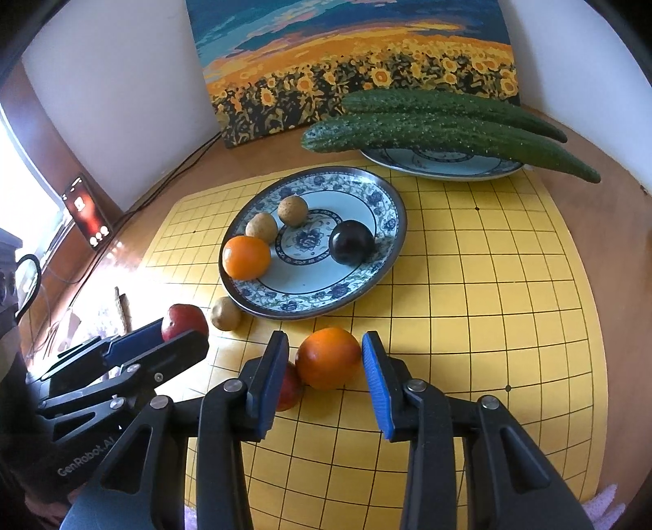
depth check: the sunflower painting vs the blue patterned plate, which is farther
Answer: The sunflower painting
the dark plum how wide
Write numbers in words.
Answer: Three centimetres
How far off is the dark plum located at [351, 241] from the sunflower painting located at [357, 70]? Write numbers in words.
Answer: Twenty-nine centimetres
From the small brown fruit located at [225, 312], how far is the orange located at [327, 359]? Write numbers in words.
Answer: Eight centimetres
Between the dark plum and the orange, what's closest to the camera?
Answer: The orange
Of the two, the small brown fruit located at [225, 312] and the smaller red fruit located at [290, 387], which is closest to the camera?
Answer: The smaller red fruit
